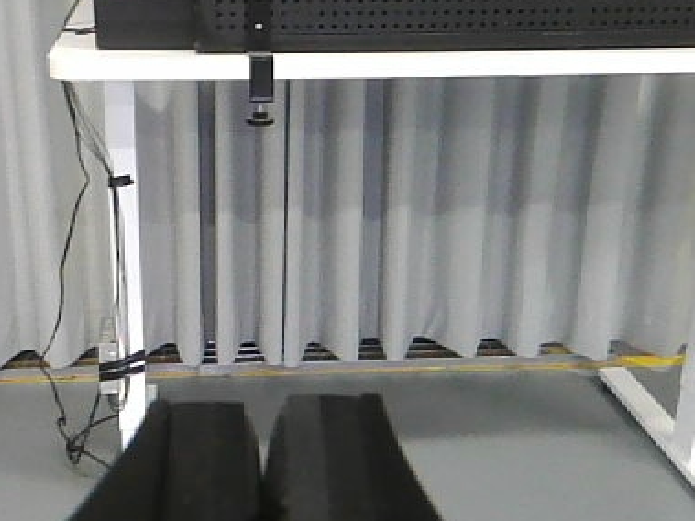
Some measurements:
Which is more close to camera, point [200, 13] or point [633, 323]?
Point [200, 13]
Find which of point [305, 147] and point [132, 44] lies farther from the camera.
Point [305, 147]
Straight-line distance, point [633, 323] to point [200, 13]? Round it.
Around 5 ft
